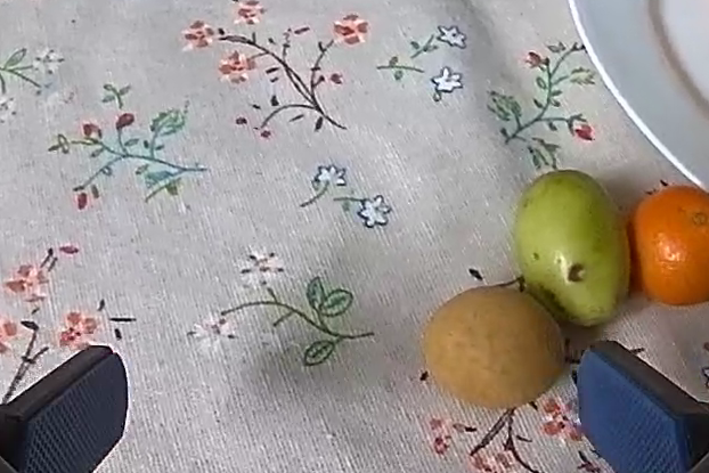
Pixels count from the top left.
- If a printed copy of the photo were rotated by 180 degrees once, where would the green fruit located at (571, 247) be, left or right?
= left
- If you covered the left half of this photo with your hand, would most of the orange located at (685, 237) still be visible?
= yes
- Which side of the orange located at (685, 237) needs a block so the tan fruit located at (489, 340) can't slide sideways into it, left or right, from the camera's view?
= left
